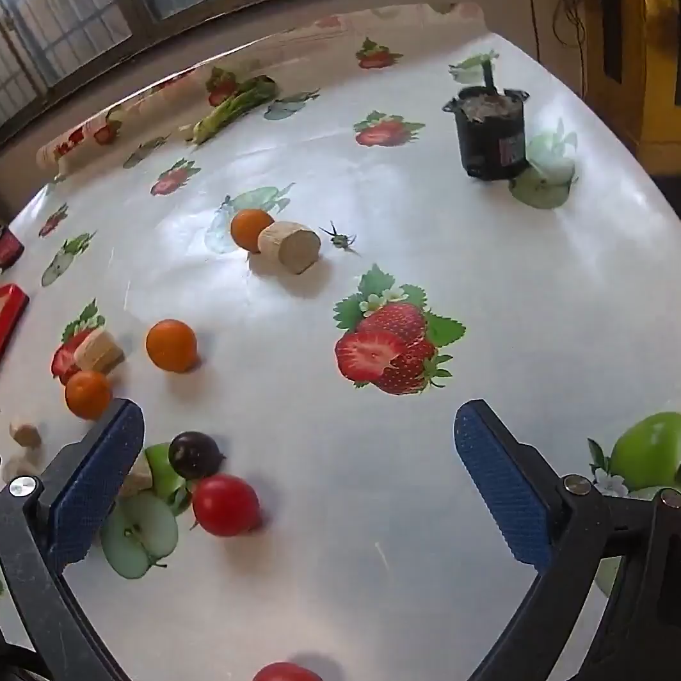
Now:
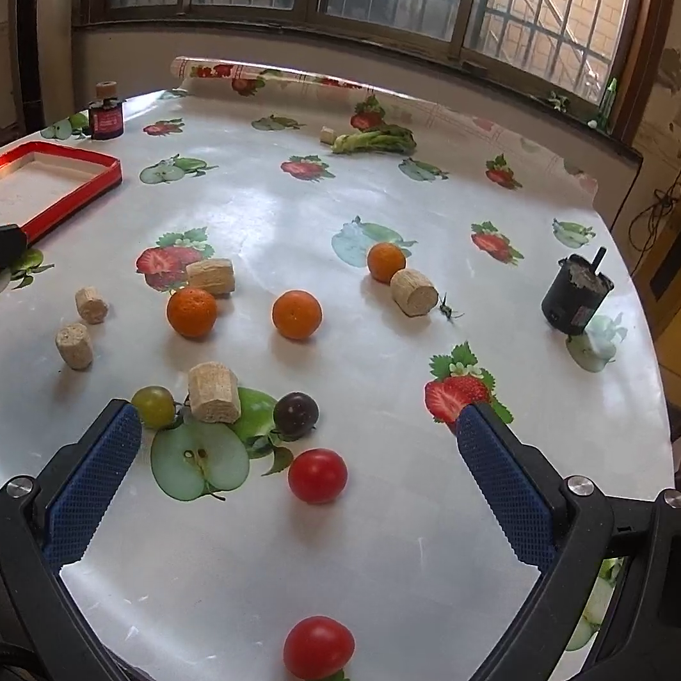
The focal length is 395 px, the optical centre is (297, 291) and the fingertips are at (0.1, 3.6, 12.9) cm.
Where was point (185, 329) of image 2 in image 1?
[89, 416]
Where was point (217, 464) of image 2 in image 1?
[152, 533]
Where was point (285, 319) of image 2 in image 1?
[157, 358]
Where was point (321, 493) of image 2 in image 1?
[236, 524]
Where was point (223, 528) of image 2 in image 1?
[174, 595]
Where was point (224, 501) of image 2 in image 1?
[167, 567]
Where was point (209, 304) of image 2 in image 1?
[92, 383]
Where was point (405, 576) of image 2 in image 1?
[371, 588]
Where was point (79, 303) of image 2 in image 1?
[13, 437]
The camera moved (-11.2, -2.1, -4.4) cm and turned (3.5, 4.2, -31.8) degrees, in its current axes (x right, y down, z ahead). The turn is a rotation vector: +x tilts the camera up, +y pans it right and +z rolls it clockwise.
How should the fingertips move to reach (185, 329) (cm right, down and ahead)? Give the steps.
Same point in image 1: (89, 416)
Lens distortion: too large to triangulate
Estimated depth ≈ 26.9 cm
Right of the camera ≈ -7.8 cm
Down from the camera ≈ 2.7 cm
Offset = (right, down, depth) − fingertips = (-7.8, 2.7, 26.9) − (0.1, 3.6, 12.9) = (-7.9, -0.9, 14.0) cm
Between the fingers? no
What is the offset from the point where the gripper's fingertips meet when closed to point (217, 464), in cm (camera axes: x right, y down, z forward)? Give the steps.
Same point in image 1: (152, 533)
Lens distortion: too large to triangulate
Estimated depth ≈ 21.2 cm
Right of the camera ≈ -4.6 cm
Down from the camera ≈ 10.2 cm
Offset = (right, down, depth) − fingertips = (-4.6, 10.2, 21.2) − (0.1, 3.6, 12.9) = (-4.7, 6.6, 8.3) cm
Between the fingers? no
